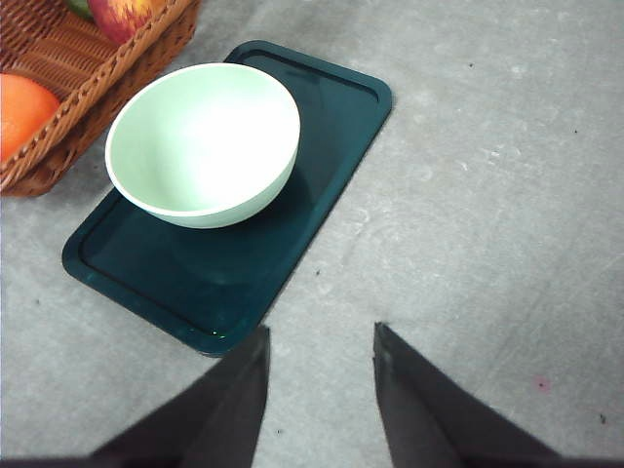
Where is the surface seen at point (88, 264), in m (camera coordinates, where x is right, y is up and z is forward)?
(-0.172, -0.024, 0.329)

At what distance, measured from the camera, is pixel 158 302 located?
1.021ft

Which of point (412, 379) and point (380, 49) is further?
point (380, 49)

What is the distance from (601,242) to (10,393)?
417mm

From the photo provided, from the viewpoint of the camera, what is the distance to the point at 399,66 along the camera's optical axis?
0.404m

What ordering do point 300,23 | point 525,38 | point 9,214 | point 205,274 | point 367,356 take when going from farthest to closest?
point 300,23
point 525,38
point 9,214
point 205,274
point 367,356

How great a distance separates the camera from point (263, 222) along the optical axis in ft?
1.101

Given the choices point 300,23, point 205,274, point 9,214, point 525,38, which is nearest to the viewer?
point 205,274

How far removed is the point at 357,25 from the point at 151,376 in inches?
14.17

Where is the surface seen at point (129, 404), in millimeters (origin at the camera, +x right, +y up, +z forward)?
(-123, -110, 285)

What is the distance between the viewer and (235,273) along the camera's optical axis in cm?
31.8

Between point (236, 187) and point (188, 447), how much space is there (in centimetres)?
28.8

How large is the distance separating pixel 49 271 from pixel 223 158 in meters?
0.155

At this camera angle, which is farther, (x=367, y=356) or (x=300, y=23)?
(x=300, y=23)

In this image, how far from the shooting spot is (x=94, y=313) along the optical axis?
1.032 ft

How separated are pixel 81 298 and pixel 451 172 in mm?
294

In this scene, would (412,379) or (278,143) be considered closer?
(412,379)

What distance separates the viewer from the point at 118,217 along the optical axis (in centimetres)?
34.6

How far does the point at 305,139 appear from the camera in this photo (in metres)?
0.369

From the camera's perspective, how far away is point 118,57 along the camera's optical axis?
345 millimetres

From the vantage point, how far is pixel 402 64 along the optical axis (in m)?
0.404

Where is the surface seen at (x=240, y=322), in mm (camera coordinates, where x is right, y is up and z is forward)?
(-54, -61, 298)

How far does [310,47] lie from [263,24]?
59 millimetres
